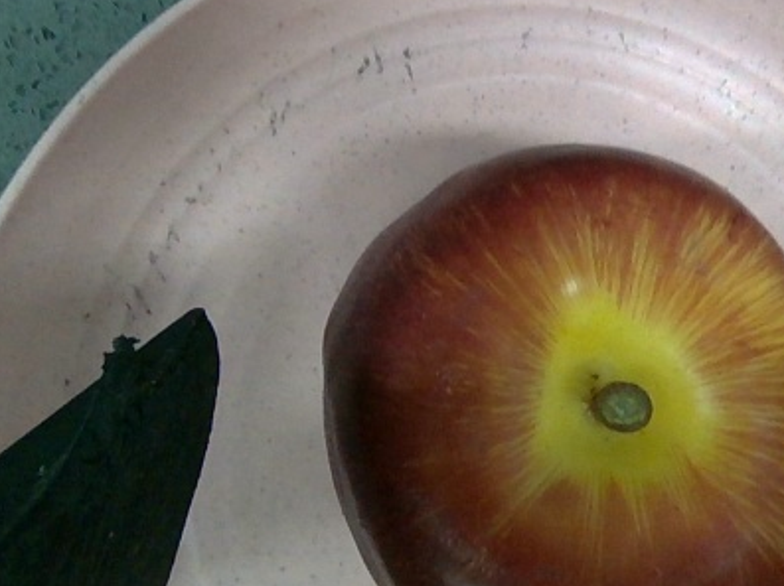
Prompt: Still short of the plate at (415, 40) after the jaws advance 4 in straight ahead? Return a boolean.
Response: False

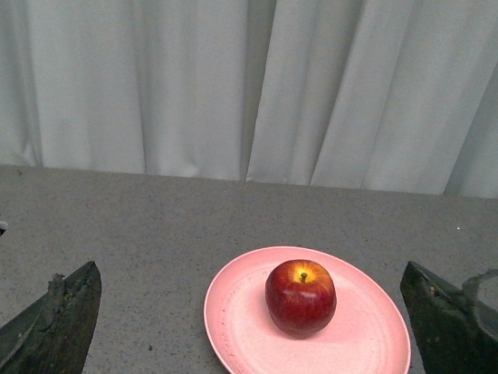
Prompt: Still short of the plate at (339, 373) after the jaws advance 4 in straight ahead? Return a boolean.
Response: True

